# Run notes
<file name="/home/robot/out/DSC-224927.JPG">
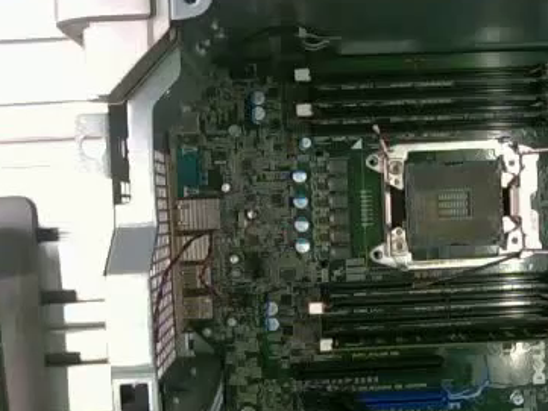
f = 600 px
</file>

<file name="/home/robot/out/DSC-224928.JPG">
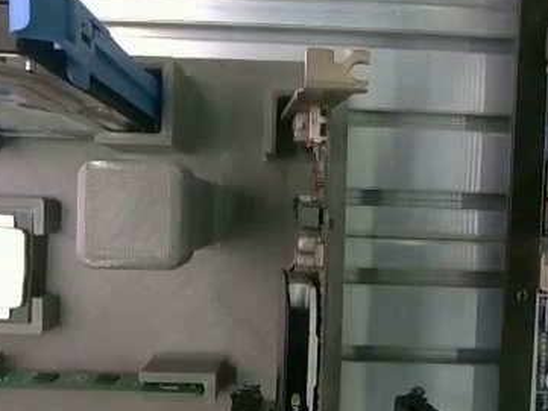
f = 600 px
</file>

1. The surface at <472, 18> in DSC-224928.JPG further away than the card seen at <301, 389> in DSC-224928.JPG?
Yes
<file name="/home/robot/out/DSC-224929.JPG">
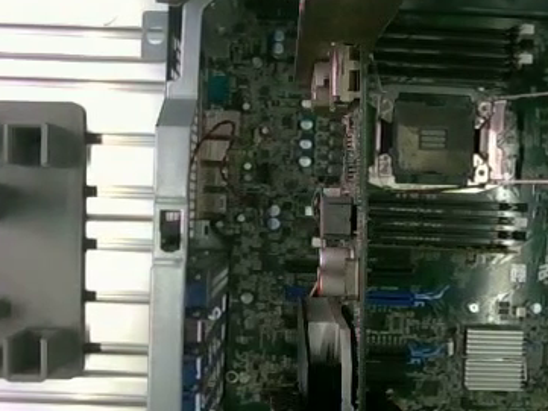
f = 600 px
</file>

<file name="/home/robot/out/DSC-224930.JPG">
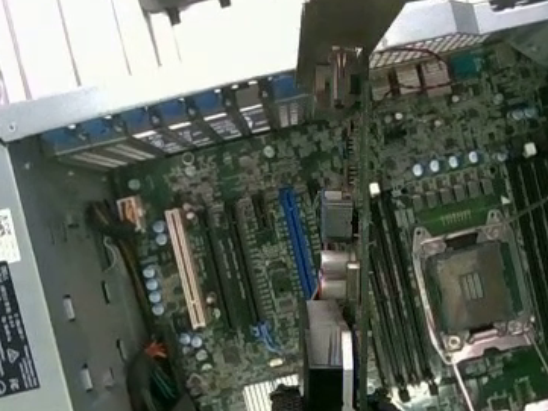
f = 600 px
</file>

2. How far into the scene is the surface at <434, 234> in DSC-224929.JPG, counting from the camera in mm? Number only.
428
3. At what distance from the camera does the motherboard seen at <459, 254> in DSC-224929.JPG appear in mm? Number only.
429
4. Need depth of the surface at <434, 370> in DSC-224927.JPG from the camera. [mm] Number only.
351
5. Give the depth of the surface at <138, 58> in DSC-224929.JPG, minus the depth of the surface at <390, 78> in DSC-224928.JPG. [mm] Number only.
160
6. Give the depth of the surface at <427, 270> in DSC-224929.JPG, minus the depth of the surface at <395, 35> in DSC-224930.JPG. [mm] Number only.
146
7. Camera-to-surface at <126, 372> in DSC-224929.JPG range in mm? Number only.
460
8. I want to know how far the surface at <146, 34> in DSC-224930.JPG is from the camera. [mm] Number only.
463
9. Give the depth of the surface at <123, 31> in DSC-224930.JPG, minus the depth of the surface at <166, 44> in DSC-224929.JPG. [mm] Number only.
161
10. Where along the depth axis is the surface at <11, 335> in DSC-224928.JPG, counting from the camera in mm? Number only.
298
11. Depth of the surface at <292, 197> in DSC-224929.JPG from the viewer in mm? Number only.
433
